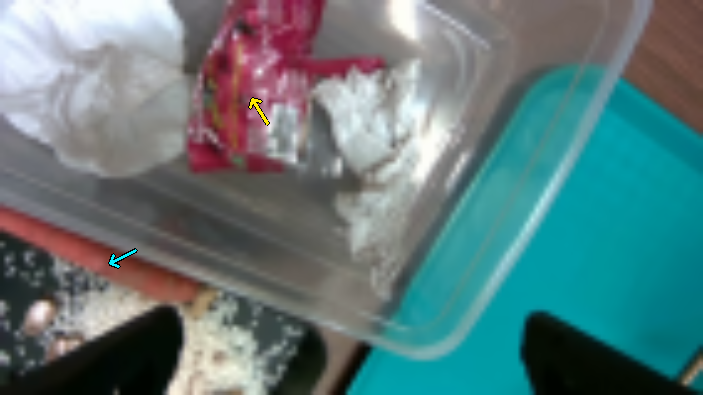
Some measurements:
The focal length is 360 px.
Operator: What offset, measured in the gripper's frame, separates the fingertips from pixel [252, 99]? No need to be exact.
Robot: 6 centimeters left, then 3 centimeters up, then 13 centimeters forward
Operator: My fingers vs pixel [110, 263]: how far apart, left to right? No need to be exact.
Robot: 14 centimeters left
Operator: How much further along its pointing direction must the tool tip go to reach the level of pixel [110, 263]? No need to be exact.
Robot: 10 centimeters
